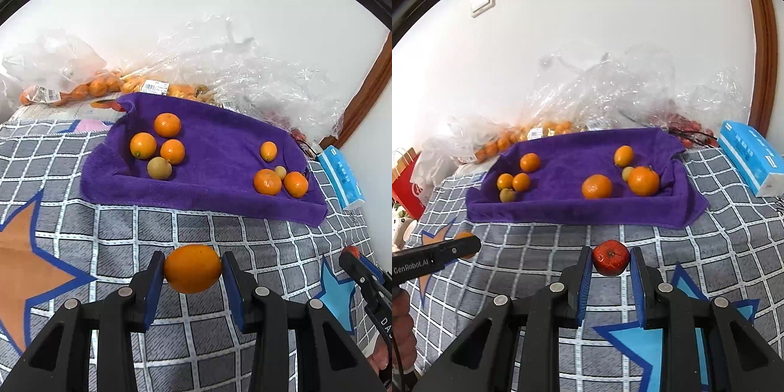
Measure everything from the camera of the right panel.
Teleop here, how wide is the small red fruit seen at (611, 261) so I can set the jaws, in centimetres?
About 2.3 centimetres.
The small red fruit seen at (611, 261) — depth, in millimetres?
About 107 millimetres.
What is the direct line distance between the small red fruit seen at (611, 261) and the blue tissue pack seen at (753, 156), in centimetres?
About 27.9 centimetres.
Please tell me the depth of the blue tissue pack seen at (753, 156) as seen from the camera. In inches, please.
About 8.9 inches.
